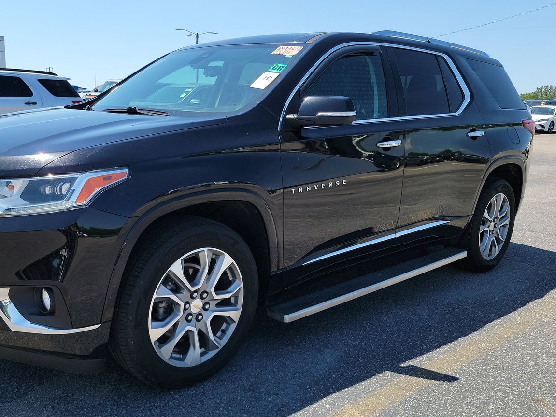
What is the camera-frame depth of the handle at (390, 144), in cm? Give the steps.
Edges: (376, 145), (402, 142)
Real size across the view: about 15.3 cm
Size in pixels = sqrt((402 - 376)^2 + (145 - 142)^2) = 26 px
Focal length: about 540 px
Depth = focal length * real size / size in pixels = 540 * 15.3 / 26 = 317.8 cm
